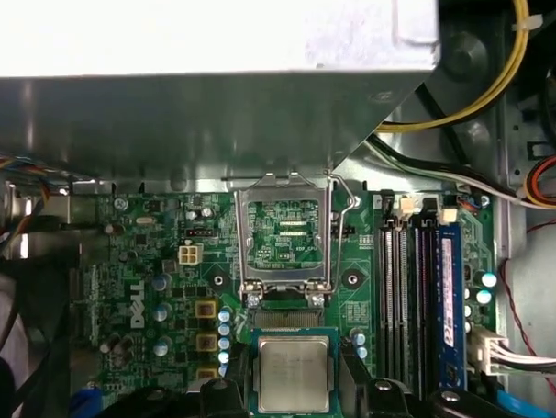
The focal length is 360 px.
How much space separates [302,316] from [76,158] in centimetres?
13.6

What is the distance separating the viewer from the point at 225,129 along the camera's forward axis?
10.5cm

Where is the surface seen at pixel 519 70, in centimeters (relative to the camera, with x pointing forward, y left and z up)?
(21.1, -14.0, 8.0)

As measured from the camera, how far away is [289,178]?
194 mm

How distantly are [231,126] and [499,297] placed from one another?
19.4 centimetres

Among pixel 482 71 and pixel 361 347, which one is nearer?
pixel 361 347

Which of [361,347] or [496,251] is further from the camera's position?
[496,251]

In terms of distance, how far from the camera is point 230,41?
6.6 cm

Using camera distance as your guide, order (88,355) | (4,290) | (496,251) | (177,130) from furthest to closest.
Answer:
(496,251) → (88,355) → (4,290) → (177,130)

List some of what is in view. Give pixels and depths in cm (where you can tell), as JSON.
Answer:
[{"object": "yellow cable", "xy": [503, 82]}, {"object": "cpu", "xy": [294, 370], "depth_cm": 14.8}]

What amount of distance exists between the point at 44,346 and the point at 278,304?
4.41 inches

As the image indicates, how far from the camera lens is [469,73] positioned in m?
0.221

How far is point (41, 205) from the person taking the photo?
158 mm

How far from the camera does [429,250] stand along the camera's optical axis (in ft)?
0.647

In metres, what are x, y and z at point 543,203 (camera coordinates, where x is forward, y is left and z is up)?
(0.184, -0.135, 0.003)

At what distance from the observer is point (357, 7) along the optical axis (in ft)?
0.216

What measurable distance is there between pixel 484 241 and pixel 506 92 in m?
0.089

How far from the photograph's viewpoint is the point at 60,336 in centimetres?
15.1
